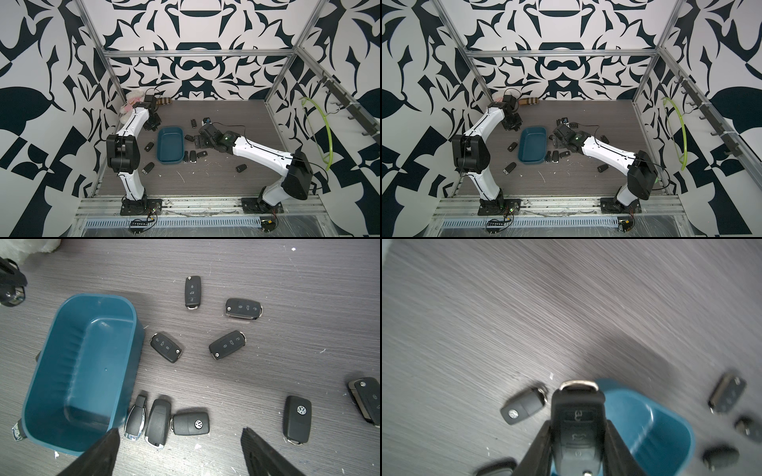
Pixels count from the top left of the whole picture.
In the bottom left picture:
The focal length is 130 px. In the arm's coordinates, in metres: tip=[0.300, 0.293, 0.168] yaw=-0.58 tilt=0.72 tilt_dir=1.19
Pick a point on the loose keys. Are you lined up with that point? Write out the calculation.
Loose keys: at (190, 424)
Spot straight below the gripper: (200, 409)
Gap right in the picture ≈ -0.015 m
Gap up in the picture ≈ -0.021 m
Picture right, in the arm's axes = (cos(yaw), sin(yaw)) = (cos(-0.58), sin(-0.58)) = (0.836, -0.548)
Picture up, in the arm's axes = (-sin(yaw), cos(yaw)) = (0.548, 0.836)
Move = gap right × picture right + gap up × picture up = -0.015 × (0.836, -0.548) + (-0.021) × (0.548, 0.836) = (-0.024, -0.009) m
Goal = tip + move = (0.300, 0.293) + (-0.024, -0.009) = (0.276, 0.284) m
Distance to move = √((-0.024)² + (-0.009)²) = 0.026 m
Lined up (within 0.02 m)? 0.026 ≥ 0.02, so no
